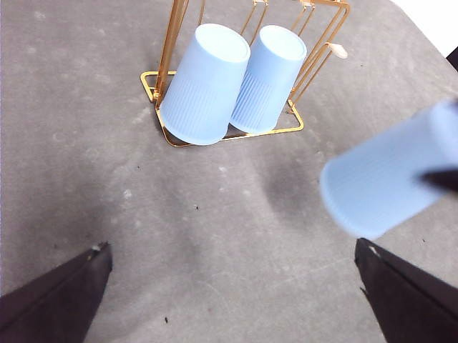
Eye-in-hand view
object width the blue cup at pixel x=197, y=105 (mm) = 67
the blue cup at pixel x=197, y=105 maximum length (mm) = 124
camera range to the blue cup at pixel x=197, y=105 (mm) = 332
